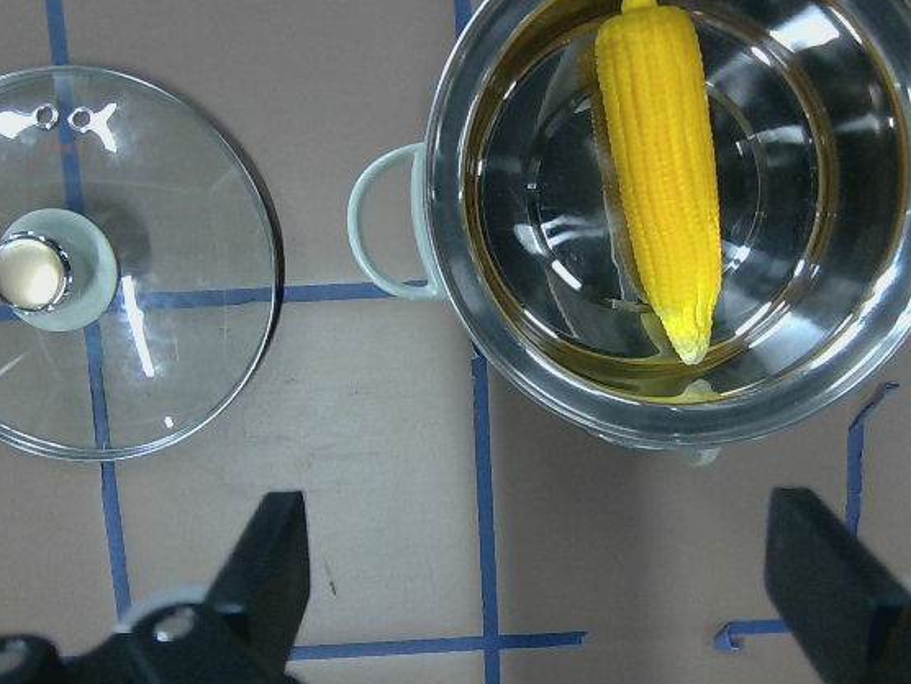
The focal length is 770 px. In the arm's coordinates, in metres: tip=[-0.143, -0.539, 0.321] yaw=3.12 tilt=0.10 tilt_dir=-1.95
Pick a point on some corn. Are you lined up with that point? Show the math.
Corn: pixel (648, 50)
Spot straight below the gripper: (501, 364)
Offset right in the image ≈ 0.073 m
Offset up in the image ≈ 0.145 m
Image right, in the arm's axes = (cos(yaw), sin(yaw)) = (cos(3.12), sin(3.12)) = (-1.000, 0.022)
Image up, in the arm's axes = (-sin(yaw), cos(yaw)) = (-0.022, -1.000)
Move = offset right × image right + offset up × image up = 0.073 × (-1.000, 0.022) + 0.145 × (-0.022, -1.000) = (-0.076, -0.143) m
Target = tip + move = (-0.143, -0.539) + (-0.076, -0.143) = (-0.219, -0.682) m
Length of the move = √((-0.076)² + (-0.143)²) = 0.162 m
Lined up (within 0.02 m)? 0.162 ≥ 0.02, so no
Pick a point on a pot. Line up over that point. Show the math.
Pot: pixel (836, 118)
Spot straight below the gripper: (501, 364)
Offset right in the image ≈ 0.171 m
Offset up in the image ≈ 0.114 m
Image right, in the arm's axes = (cos(yaw), sin(yaw)) = (cos(3.12), sin(3.12)) = (-1.000, 0.022)
Image up, in the arm's axes = (-sin(yaw), cos(yaw)) = (-0.022, -1.000)
Move = offset right × image right + offset up × image up = 0.171 × (-1.000, 0.022) + 0.114 × (-0.022, -1.000) = (-0.174, -0.110) m
Target = tip + move = (-0.143, -0.539) + (-0.174, -0.110) = (-0.317, -0.649) m
Length of the move = √((-0.174)² + (-0.110)²) = 0.206 m
Lined up to begin with (within 0.02 m)? 0.206 ≥ 0.02, so no
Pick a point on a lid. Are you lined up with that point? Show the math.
Lid: pixel (112, 245)
Spot straight below the gripper: (501, 364)
Offset right in the image ≈ -0.230 m
Offset up in the image ≈ 0.056 m
Image right, in the arm's axes = (cos(yaw), sin(yaw)) = (cos(3.12), sin(3.12)) = (-1.000, 0.022)
Image up, in the arm's axes = (-sin(yaw), cos(yaw)) = (-0.022, -1.000)
Move = offset right × image right + offset up × image up = -0.230 × (-1.000, 0.022) + 0.056 × (-0.022, -1.000) = (0.229, -0.061) m
Target = tip + move = (-0.143, -0.539) + (0.229, -0.061) = (0.086, -0.600) m
Length of the move = √(0.229² + (-0.061)²) = 0.237 m
Lined up (within 0.02 m)? 0.237 ≥ 0.02, so no
